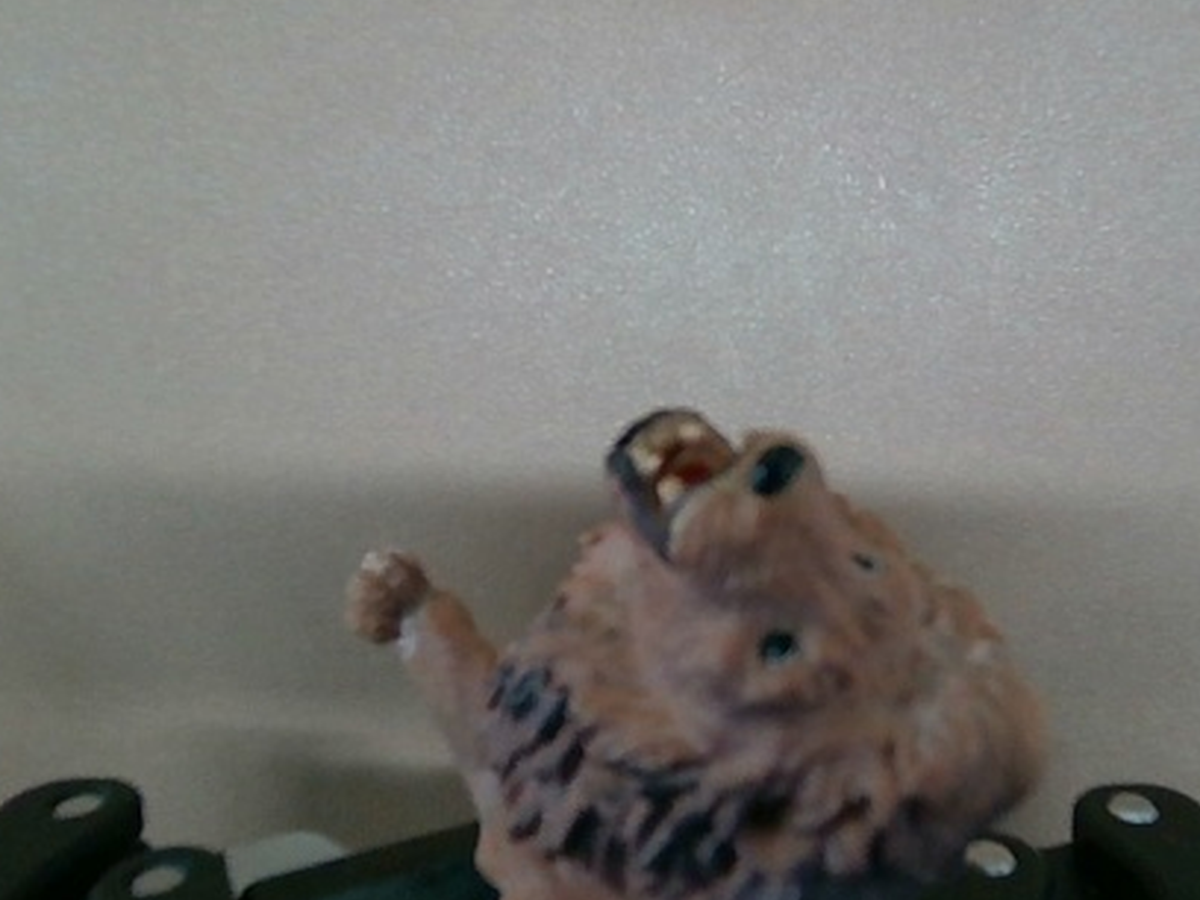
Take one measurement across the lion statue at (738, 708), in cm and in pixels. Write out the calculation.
Real size ≈ 4.2 cm
Endpoints: (481, 837), (968, 594)
Apparent size = √((968 - 481)² + (837 - 594)²) = 544 px
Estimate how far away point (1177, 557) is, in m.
0.166
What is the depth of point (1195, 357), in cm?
16.7
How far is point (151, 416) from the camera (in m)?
0.169
